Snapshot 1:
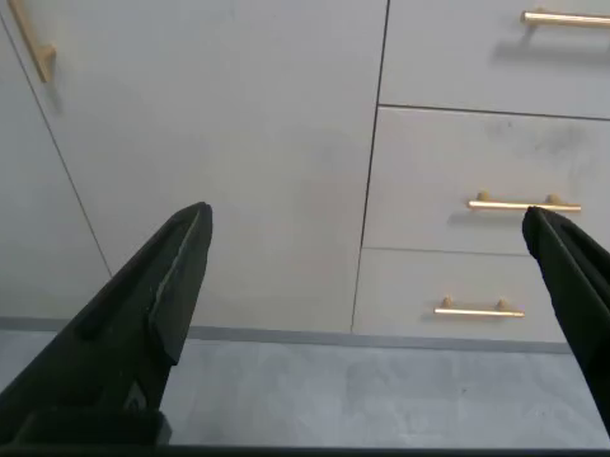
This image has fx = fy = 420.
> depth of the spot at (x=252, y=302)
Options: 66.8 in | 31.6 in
31.6 in
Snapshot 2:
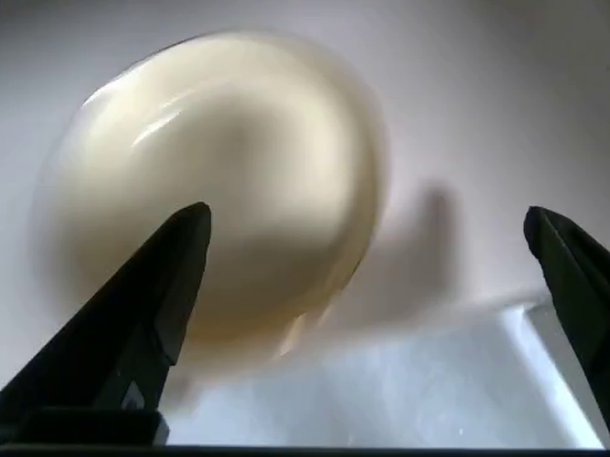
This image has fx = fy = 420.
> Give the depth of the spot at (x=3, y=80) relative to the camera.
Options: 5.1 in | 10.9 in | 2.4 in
10.9 in
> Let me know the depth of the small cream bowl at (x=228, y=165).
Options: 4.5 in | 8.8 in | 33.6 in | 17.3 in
8.8 in
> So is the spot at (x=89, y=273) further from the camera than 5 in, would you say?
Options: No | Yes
Yes
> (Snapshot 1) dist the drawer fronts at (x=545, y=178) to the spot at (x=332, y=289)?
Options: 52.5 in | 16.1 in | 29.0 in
16.1 in
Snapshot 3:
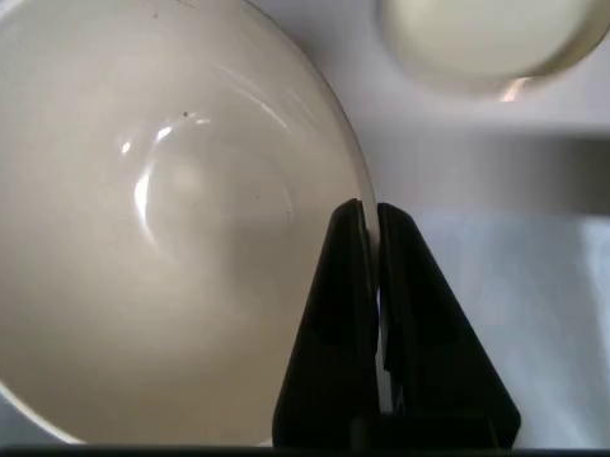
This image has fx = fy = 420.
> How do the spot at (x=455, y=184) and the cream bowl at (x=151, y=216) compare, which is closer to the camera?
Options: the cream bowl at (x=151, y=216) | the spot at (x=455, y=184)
the cream bowl at (x=151, y=216)
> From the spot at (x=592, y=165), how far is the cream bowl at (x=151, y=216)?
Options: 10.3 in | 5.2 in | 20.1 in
20.1 in
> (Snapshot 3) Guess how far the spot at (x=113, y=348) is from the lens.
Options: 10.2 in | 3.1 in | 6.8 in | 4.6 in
6.8 in
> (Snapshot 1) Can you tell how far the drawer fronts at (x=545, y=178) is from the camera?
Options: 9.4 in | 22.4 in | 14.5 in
22.4 in
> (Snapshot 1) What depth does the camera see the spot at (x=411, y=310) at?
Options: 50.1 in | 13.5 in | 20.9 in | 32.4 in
32.4 in
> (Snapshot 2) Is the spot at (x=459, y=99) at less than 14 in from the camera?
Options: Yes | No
Yes
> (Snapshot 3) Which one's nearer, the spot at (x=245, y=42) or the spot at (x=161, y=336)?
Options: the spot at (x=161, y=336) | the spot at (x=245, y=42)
the spot at (x=245, y=42)
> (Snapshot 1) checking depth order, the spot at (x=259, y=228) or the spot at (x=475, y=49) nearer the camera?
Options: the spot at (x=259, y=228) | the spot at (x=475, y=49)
the spot at (x=475, y=49)
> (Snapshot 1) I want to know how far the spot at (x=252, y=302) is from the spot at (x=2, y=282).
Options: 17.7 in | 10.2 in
17.7 in
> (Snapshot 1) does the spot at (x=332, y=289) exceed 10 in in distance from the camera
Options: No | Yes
Yes
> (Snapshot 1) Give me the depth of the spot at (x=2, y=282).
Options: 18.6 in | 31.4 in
31.4 in
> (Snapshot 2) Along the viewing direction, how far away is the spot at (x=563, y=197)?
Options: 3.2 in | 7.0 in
7.0 in
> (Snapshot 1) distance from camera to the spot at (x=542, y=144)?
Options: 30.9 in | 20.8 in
20.8 in
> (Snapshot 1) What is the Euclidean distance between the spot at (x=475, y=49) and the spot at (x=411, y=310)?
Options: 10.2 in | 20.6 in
20.6 in
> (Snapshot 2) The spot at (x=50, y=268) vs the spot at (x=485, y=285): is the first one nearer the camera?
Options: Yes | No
No
